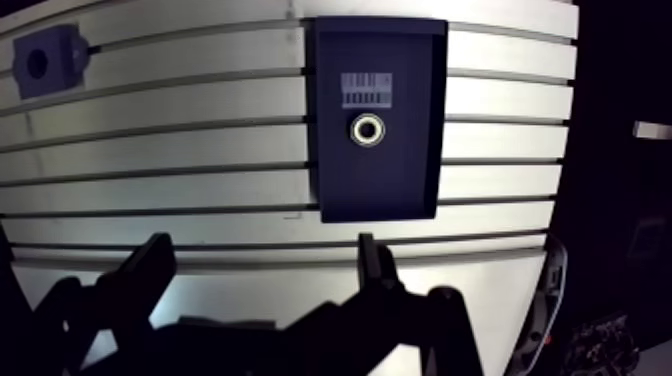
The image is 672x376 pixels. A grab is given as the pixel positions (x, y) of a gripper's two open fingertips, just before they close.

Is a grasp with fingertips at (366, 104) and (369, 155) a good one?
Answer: Yes

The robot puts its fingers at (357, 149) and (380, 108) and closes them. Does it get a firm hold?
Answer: Yes

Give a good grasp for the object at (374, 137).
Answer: [[342, 141], [389, 115]]

